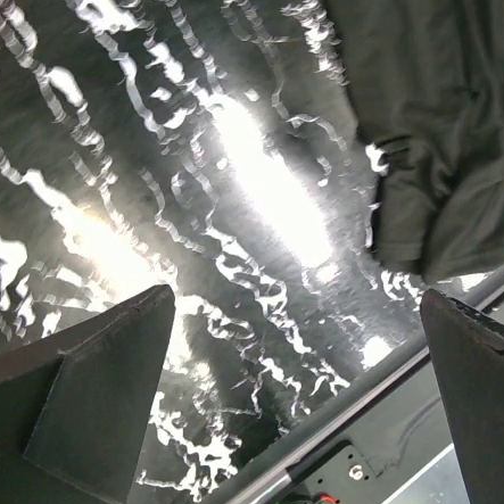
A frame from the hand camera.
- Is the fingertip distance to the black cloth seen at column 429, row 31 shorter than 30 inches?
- yes
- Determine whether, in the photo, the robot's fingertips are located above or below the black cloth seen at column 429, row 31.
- below
